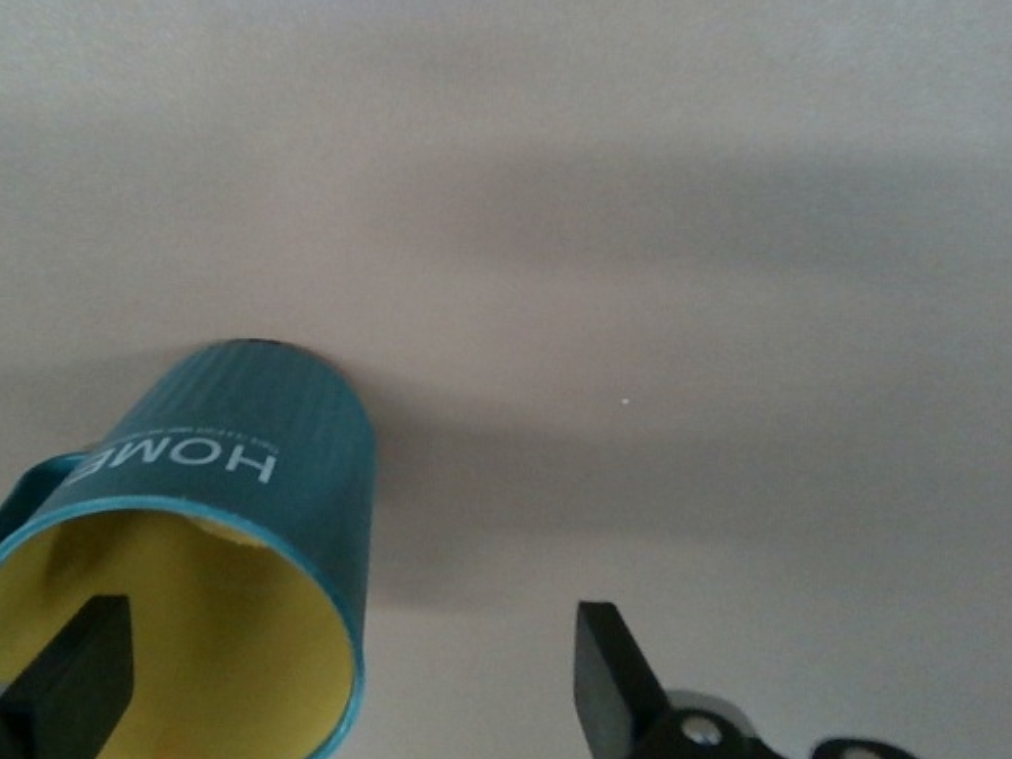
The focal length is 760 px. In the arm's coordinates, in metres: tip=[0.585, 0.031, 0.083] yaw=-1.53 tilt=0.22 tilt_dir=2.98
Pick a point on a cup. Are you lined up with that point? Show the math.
Cup: pixel (241, 478)
Spot straight below the gripper: (360, 617)
Error right in the picture ~ -0.026 m
Error up in the picture ~ 0.030 m
Picture right, in the arm's axes = (cos(yaw), sin(yaw)) = (cos(-1.53), sin(-1.53)) = (0.041, -0.999)
Picture up, in the arm's axes = (-sin(yaw), cos(yaw)) = (0.999, 0.041)
Move = error right * picture right + error up * picture up = -0.026 * (0.041, -0.999) + 0.030 * (0.999, 0.041) = (0.029, 0.027) m
Target = tip + move = (0.585, 0.031) + (0.029, 0.027) = (0.614, 0.058) m
Distance to move = sqrt(0.029**2 + 0.027**2) = 0.040 m
Lined up (within 0.02 m)? 0.040 >= 0.02, so no
